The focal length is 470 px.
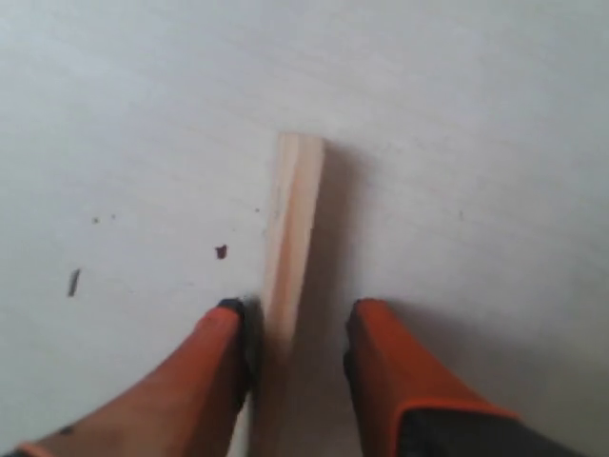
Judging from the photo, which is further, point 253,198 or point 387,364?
point 253,198

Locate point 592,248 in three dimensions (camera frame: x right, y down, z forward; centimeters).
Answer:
(7.0, 0.9, 11.4)

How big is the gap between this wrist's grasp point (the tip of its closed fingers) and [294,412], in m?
0.020

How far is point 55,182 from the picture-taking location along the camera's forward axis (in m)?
0.114

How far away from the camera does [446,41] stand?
10.5cm

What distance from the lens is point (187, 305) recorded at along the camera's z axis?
4.63 inches

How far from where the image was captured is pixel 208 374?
0.262 feet

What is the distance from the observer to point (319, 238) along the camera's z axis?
0.372ft

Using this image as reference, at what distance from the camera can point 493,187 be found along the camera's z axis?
110 millimetres

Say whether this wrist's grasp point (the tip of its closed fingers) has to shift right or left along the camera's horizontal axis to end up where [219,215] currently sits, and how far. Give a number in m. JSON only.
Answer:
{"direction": "left", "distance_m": 0.020}

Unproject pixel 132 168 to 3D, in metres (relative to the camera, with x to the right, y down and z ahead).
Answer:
(-0.041, -0.010, 0.113)

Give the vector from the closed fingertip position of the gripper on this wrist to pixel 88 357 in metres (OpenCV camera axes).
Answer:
(-0.055, 0.006, 0.001)

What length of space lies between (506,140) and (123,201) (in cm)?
9.2

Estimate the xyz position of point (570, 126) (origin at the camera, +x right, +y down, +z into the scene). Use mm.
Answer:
(62, -19, 110)

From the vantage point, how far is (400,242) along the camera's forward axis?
0.112 meters

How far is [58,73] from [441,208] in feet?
0.311

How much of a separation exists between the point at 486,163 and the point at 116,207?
0.290 ft

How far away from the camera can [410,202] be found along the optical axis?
110 mm

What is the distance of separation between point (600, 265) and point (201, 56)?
0.107m

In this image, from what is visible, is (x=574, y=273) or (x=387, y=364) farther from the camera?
(x=574, y=273)

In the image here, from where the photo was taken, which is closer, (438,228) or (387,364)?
(387,364)

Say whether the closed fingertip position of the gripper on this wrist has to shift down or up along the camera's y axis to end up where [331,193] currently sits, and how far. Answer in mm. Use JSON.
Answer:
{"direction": "up", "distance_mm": 36}

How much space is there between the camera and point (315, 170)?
9.7 cm
